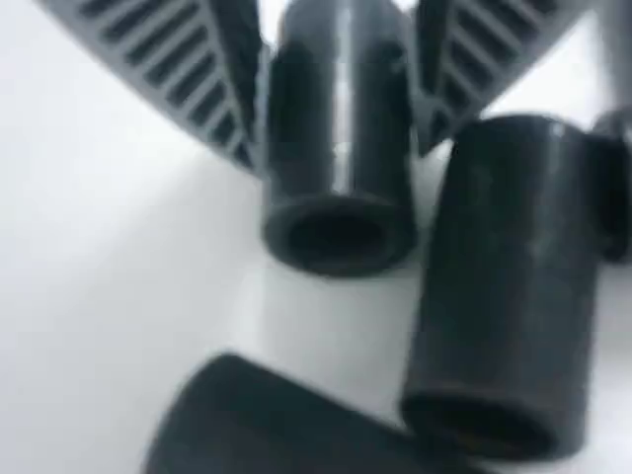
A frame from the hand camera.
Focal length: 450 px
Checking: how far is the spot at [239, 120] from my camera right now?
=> 115 millimeters
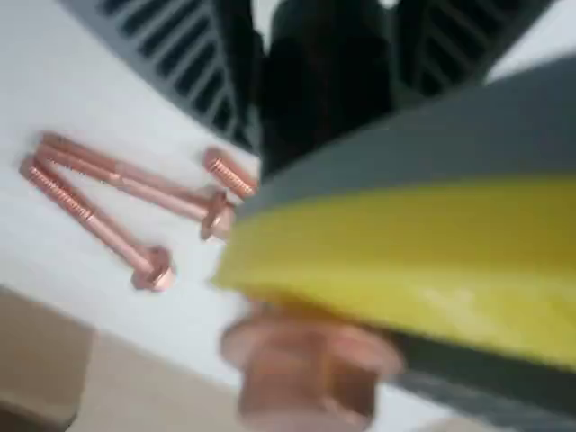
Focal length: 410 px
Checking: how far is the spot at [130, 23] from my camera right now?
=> 61 millimeters
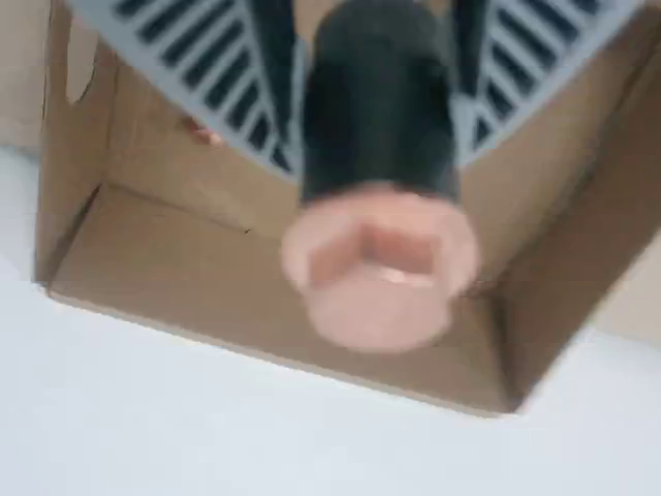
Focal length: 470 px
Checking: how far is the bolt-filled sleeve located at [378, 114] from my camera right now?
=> 99 millimeters
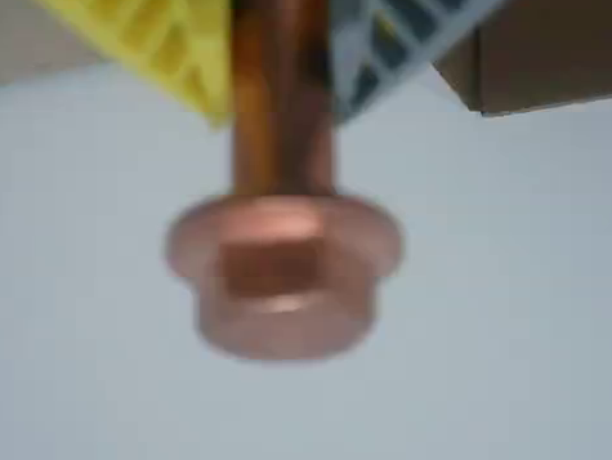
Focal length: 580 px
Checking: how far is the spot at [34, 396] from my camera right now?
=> 404 millimeters
